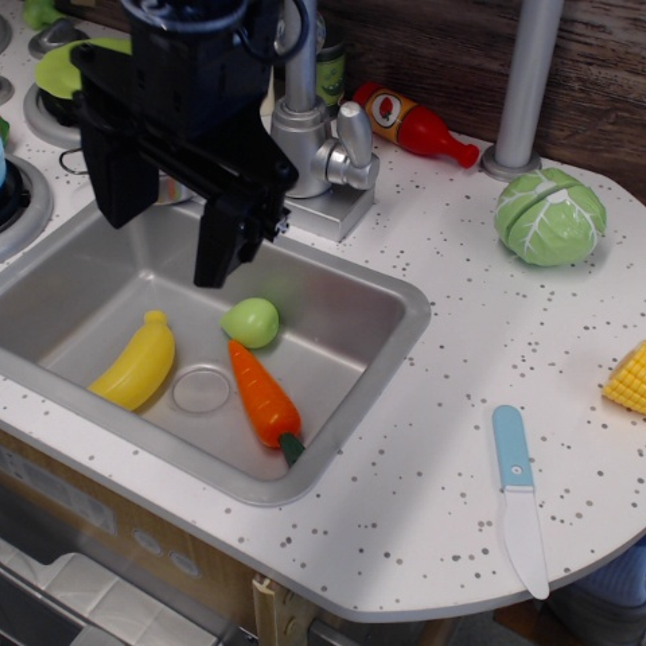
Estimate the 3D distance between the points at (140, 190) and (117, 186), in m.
0.017
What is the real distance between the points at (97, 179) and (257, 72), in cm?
8.1
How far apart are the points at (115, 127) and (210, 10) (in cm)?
7.9
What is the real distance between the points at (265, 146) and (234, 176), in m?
0.016
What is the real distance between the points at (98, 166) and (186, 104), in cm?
6.3
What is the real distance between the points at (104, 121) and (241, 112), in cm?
5.4
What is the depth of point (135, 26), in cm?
26.8
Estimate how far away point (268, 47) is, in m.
0.294
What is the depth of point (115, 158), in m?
0.325
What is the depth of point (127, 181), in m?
0.341
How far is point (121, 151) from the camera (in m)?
0.327
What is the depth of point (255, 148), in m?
0.288
